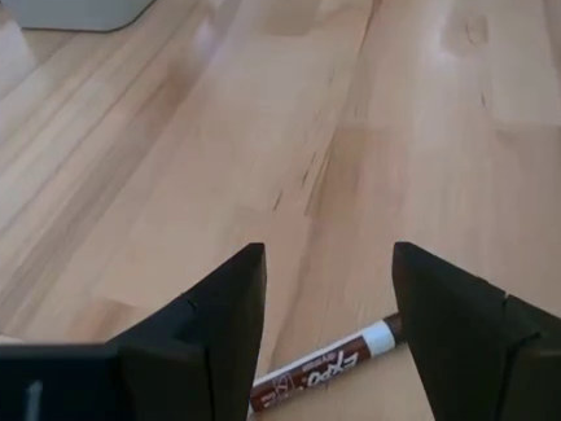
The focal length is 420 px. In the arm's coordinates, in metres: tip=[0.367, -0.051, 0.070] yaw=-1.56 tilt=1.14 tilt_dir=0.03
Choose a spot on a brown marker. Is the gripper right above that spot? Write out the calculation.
Brown marker: pixel (367, 343)
Where the gripper would land: (331, 372)
Error right in the image ≈ 0.014 m
Error up in the image ≈ 0.011 m
Image right, in the arm's axes = (cos(yaw), sin(yaw)) = (cos(-1.56), sin(-1.56)) = (0.011, -1.000)
Image up, in the arm's axes = (-sin(yaw), cos(yaw)) = (1.000, 0.011)
Move = error right * image right + error up * image up = 0.014 * (0.011, -1.000) + 0.011 * (1.000, 0.011) = (0.011, -0.014) m
Goal = tip + move = (0.367, -0.051) + (0.011, -0.014) = (0.378, -0.065) m
Length of the move = sqrt(0.011^2 + (-0.014)^2) = 0.018 m
Lined up (within 0.02 m)? 0.018 < 0.02, so yes
